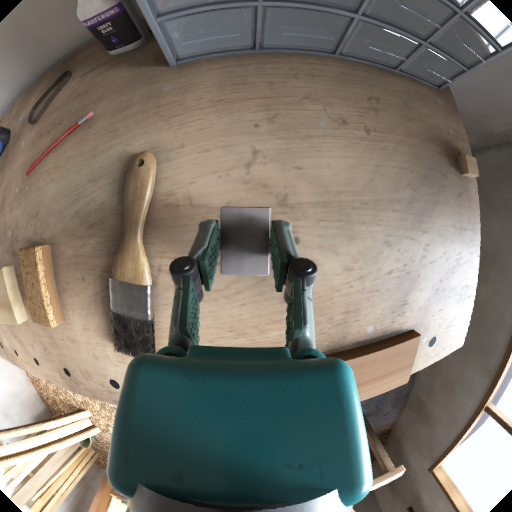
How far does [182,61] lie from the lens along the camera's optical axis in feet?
0.506

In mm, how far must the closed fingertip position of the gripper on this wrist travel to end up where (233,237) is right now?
17

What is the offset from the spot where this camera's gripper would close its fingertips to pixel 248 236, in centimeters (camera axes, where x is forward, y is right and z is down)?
(1.3, 0.2, -0.8)

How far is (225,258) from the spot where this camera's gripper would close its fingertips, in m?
0.022

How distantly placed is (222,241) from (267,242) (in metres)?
0.032

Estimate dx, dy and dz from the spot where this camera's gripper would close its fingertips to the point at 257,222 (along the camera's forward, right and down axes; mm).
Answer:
(12, 9, -18)

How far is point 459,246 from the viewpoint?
0.200 metres

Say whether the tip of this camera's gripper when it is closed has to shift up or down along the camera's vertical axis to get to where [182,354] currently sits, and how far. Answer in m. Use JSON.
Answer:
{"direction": "down", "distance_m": 0.041}

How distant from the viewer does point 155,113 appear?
0.168m

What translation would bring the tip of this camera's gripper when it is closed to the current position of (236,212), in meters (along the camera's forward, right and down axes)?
(0.010, -0.006, -0.025)

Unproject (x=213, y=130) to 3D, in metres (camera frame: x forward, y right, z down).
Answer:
(0.174, -0.041, -0.122)

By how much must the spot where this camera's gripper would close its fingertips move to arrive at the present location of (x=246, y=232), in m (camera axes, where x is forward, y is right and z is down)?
(0.012, 0.001, -0.011)

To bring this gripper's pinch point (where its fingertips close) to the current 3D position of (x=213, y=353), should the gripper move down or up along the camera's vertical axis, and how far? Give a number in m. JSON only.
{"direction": "down", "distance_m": 0.036}

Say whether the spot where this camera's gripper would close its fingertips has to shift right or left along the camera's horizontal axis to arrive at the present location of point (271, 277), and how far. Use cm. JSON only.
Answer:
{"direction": "right", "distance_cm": 2.2}

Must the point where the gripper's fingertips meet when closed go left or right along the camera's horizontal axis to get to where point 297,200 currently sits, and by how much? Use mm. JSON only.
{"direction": "right", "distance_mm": 46}

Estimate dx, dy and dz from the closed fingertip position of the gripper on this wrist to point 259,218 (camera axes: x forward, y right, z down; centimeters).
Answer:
(1.1, 1.0, -2.0)

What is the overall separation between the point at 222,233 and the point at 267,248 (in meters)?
0.034

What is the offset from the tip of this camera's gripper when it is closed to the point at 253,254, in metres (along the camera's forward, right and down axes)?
(0.015, 0.006, 0.005)

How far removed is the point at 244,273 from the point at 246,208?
1.86 inches

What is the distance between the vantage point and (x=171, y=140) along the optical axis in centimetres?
17.4
